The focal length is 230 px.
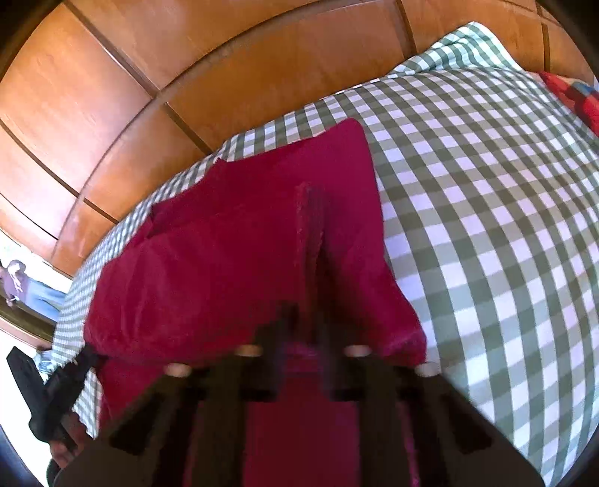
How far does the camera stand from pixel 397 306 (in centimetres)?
11.8

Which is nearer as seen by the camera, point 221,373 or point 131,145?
point 221,373

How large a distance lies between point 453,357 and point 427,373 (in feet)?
0.210

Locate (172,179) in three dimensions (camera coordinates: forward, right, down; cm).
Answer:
(38.0, -22.5, -13.2)

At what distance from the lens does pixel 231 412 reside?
1.96 inches

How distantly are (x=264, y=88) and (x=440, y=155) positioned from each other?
0.282 meters

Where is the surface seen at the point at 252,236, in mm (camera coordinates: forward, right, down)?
(177, -30, -9)

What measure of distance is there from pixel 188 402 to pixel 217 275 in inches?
4.89

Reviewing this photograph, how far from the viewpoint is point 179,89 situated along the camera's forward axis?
0.279m

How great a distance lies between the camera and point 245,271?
167 millimetres

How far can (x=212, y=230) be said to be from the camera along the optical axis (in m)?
0.198

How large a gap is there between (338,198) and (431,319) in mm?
103

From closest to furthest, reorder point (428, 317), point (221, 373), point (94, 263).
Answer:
point (221, 373), point (428, 317), point (94, 263)

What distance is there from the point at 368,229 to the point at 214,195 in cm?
18.2

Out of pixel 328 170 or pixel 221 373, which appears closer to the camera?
pixel 221 373

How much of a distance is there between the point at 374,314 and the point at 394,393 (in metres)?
0.068

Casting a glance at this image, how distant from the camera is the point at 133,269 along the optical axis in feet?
0.757

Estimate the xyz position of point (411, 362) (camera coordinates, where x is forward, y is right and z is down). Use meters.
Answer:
(0.105, 0.068, 0.064)

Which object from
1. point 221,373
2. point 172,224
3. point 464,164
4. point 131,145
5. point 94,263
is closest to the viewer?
point 221,373

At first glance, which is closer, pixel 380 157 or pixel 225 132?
pixel 380 157

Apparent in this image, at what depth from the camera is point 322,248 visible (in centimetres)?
15.0

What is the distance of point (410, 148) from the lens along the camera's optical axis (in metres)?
0.176

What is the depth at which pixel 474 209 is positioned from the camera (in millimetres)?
128
